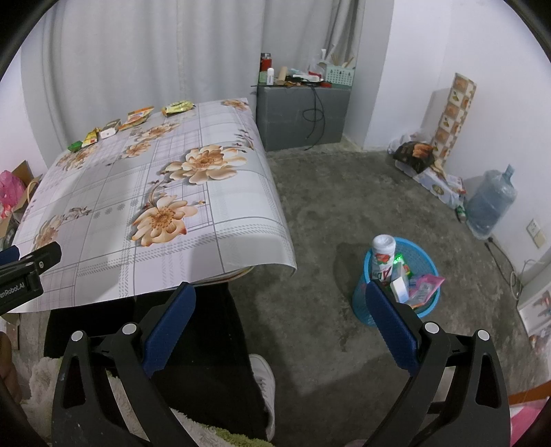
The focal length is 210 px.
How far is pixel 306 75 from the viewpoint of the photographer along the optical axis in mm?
1020

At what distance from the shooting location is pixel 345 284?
0.700m

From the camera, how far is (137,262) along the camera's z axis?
196 mm

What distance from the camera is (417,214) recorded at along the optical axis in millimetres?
955

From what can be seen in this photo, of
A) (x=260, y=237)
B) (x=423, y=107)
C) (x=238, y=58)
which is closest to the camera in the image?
(x=260, y=237)

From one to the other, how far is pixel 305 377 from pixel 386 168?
124.5 centimetres

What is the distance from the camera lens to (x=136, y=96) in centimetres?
79.0

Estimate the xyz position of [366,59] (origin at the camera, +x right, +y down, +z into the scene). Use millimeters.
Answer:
(526, -1033, 913)

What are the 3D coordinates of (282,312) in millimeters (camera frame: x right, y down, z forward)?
(7, 261, 626)

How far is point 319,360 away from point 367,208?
0.706 metres

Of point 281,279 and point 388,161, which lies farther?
point 388,161

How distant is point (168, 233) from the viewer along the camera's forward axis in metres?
0.224

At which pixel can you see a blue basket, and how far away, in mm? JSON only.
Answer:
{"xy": [399, 282], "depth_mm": 458}

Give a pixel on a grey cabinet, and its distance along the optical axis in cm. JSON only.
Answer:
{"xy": [303, 113], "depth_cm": 108.3}

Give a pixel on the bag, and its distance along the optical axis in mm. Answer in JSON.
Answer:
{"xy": [178, 107], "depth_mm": 479}

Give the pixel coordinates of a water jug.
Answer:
[491, 203]

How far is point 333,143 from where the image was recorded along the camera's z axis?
133.2cm

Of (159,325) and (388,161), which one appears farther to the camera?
(388,161)

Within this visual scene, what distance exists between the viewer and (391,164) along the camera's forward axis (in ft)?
4.089

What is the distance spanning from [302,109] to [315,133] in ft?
0.660

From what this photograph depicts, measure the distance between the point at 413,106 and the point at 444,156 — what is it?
43.0 cm
